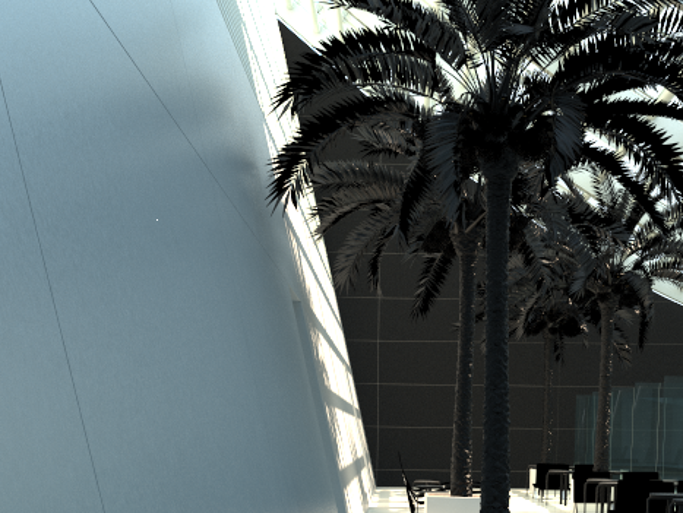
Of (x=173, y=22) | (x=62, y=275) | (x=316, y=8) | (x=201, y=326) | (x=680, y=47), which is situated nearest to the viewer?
(x=62, y=275)

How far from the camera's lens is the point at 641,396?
26146 millimetres

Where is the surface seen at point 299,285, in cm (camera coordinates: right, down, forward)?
(-56, 39, 1733)

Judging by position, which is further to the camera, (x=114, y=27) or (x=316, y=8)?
(x=316, y=8)

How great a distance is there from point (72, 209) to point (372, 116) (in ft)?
28.9

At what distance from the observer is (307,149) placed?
12.7 metres

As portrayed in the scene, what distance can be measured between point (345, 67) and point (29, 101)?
819 cm

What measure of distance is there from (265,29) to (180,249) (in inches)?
808

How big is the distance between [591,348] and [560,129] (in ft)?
87.3

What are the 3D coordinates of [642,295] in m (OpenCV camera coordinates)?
(5.68, 0.71, 24.51)

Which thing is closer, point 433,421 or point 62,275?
point 62,275

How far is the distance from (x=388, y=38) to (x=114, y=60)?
756 centimetres

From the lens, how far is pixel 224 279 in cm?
809

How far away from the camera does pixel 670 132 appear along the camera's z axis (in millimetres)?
25170

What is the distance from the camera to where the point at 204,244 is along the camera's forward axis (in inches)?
293

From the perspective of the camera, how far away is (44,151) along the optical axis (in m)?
3.95

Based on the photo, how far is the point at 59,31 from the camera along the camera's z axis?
4676 mm

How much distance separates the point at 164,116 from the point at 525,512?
64.3ft

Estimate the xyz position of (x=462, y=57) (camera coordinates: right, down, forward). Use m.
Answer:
(1.21, -1.89, 13.57)

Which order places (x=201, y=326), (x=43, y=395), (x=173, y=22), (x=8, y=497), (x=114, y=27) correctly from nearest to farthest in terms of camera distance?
1. (x=8, y=497)
2. (x=43, y=395)
3. (x=114, y=27)
4. (x=201, y=326)
5. (x=173, y=22)

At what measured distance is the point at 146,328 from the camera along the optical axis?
4.90 m

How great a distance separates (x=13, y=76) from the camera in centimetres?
381

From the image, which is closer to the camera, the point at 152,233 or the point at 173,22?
the point at 152,233
